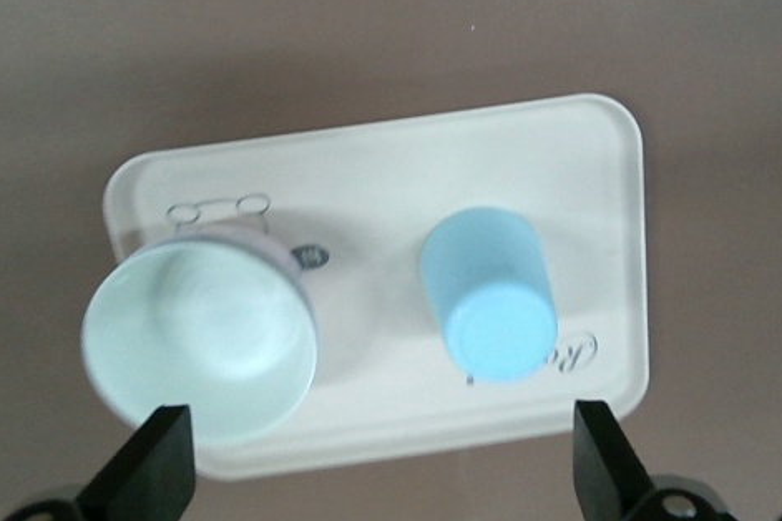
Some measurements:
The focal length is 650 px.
Input: Is the point seen at (x=201, y=335) beyond where the jaws end up after a 45 cm advance along their pointing direction?
Output: no
Input: Is the point seen at (x=201, y=335) further left than the gripper is?
Output: yes
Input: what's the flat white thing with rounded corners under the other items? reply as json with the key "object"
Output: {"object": "tray"}
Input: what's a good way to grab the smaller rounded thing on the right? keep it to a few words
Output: grip it gently around its sides
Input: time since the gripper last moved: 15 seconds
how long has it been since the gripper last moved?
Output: it's been 15 seconds since the gripper last moved.
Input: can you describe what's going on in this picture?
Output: a pale rectangular tray with rounded corners sits on a brownish surface, holding a wide open container on the left and a blue cup-shaped object on the right. the tray has some dark printed drawings and lettering on it. two black gripper fingers poke in from the bottom corners.
